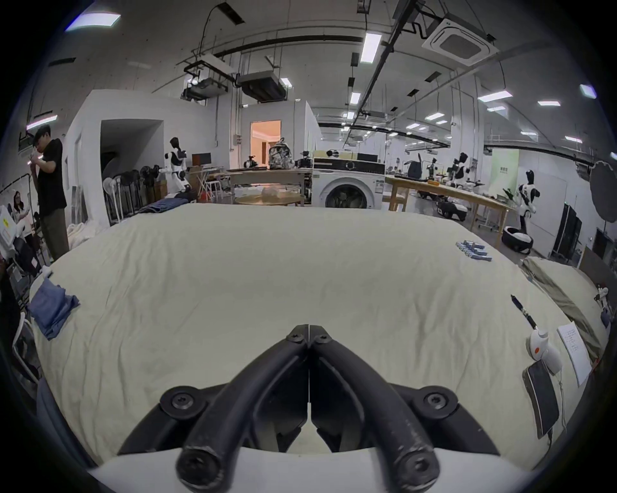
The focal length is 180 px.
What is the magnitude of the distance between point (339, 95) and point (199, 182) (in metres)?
6.995

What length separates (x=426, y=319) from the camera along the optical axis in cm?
27.0

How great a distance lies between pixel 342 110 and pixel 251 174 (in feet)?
25.499

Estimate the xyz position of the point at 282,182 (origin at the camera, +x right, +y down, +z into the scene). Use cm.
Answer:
(-23.8, -58.3, 159.2)

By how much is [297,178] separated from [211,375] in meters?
1.591

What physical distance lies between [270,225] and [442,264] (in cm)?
59.8

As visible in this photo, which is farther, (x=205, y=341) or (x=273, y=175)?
(x=273, y=175)

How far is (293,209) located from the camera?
2.957ft

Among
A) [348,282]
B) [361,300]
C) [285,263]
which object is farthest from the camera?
[285,263]

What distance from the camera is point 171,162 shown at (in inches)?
108.56

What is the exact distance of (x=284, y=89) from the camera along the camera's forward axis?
4589mm

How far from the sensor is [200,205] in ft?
3.256

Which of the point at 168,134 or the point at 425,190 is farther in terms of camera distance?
the point at 168,134

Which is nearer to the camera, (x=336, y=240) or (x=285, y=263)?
(x=285, y=263)

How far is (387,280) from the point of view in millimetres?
382

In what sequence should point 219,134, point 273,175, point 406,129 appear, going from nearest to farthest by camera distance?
point 273,175 → point 219,134 → point 406,129

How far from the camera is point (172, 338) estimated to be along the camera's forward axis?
21.8 cm

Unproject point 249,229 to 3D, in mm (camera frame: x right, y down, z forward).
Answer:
(-216, -64, 642)

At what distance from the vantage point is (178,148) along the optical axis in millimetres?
2782

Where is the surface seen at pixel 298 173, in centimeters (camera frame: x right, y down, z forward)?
(-8.5, -63.3, 150.5)

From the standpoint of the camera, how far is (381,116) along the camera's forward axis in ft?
21.026

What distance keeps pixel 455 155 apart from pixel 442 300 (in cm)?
704.4

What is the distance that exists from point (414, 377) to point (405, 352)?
0.045 meters
